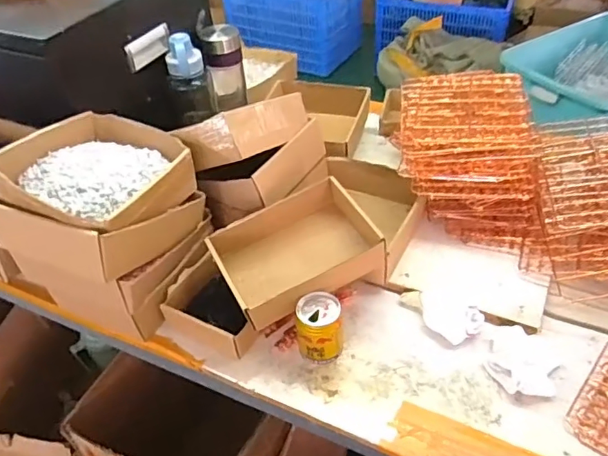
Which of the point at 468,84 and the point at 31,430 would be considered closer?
the point at 468,84

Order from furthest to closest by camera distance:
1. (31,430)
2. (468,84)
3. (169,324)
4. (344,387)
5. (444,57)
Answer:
(444,57) → (31,430) → (468,84) → (169,324) → (344,387)

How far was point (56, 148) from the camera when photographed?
2.443 ft

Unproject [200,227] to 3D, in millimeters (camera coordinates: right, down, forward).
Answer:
(-156, 3, 771)

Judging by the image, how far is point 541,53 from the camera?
1.87 meters

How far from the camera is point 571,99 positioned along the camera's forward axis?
5.269 ft

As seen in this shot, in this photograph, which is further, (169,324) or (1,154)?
(169,324)

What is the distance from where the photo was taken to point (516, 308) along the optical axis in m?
0.71

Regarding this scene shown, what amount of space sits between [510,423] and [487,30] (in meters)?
1.89

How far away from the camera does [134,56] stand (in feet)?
2.82

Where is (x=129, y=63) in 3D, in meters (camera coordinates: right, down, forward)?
(-0.281, -0.260, 0.860)

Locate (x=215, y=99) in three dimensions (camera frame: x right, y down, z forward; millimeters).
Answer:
(-159, -226, 945)

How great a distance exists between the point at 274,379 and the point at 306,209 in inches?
10.36

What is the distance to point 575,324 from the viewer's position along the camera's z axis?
27.25 inches

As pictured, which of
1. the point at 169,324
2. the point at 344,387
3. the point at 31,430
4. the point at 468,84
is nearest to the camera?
the point at 344,387

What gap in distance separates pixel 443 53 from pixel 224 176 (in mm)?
1582

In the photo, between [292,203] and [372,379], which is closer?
[372,379]

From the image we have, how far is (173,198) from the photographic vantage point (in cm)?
70.9

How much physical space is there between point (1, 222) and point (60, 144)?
14.3 cm

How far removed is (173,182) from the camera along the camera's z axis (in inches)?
27.87

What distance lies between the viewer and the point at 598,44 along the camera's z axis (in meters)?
1.81

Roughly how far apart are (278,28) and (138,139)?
178.2 cm

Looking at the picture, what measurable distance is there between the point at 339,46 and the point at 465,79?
5.463 ft
